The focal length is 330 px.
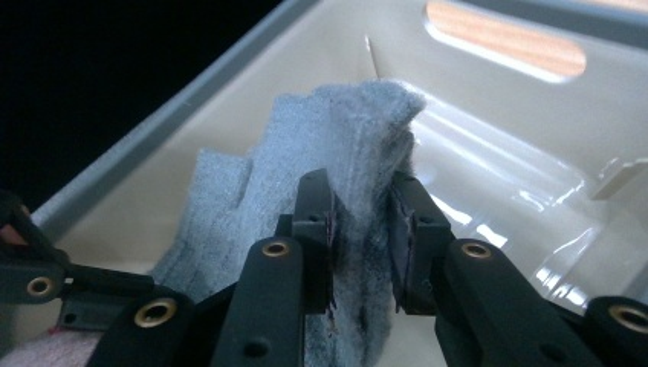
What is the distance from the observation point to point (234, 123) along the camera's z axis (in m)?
0.201

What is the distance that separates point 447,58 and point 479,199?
0.084 meters

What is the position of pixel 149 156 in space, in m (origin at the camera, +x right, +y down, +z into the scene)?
(-0.095, -0.014, 0.180)

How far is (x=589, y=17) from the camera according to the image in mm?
124

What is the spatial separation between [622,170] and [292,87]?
178 millimetres

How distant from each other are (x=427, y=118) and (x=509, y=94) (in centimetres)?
5.5

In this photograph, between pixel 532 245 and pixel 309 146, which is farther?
pixel 532 245

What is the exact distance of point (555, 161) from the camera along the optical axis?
0.182m

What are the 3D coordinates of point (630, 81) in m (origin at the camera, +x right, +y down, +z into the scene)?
(0.119, -0.039, 0.128)

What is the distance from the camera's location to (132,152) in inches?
6.92

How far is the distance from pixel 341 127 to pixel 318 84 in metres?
0.131

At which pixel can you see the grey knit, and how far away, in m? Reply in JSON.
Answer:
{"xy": [344, 138], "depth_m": 0.101}

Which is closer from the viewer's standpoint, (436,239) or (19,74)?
(436,239)

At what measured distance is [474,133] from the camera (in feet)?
0.679

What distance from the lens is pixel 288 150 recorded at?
129mm

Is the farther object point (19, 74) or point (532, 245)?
point (19, 74)

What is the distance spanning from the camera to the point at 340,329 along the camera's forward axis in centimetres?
8.9

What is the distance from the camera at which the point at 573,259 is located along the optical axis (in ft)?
0.529
